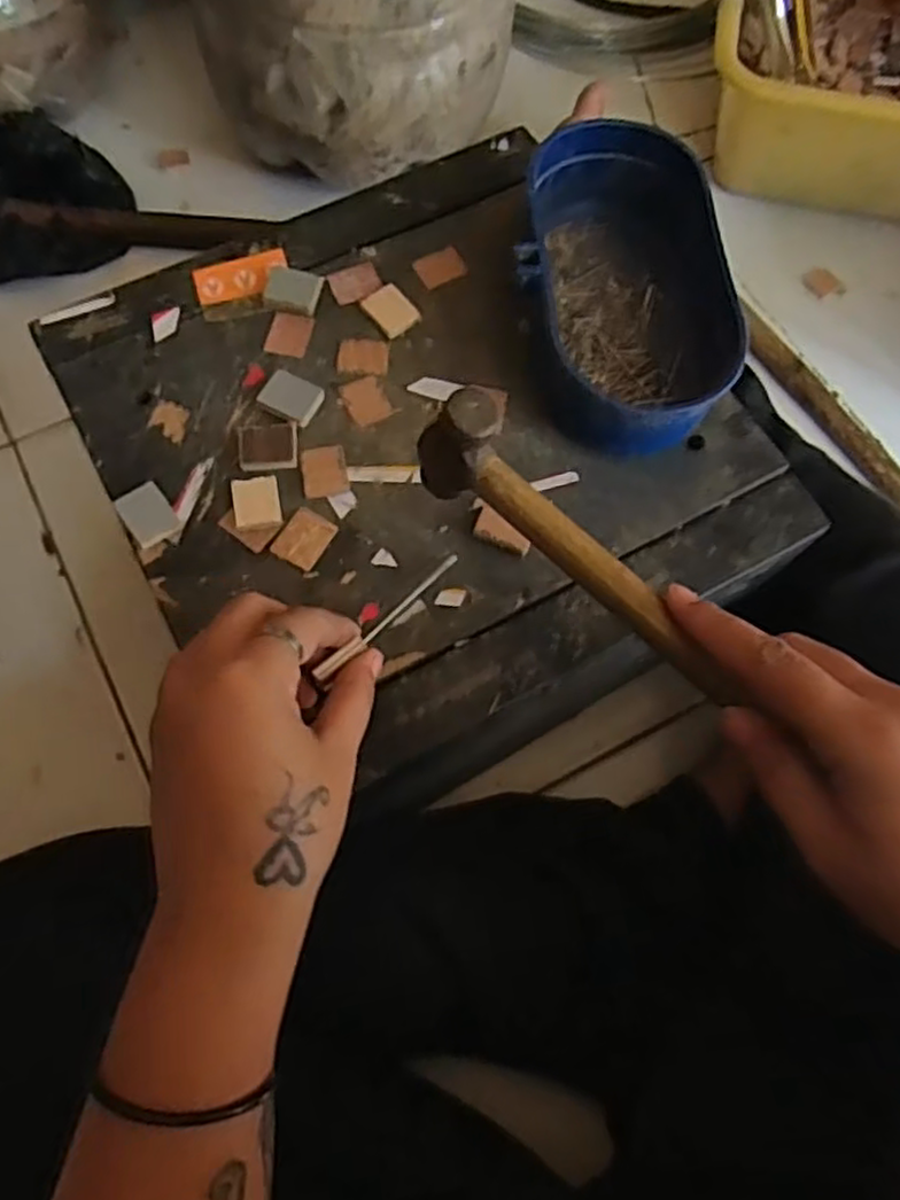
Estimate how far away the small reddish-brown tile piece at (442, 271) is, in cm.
40.4
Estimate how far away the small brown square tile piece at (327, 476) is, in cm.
36.0
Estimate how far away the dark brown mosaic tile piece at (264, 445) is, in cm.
36.3
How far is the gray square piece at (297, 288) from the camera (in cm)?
39.2
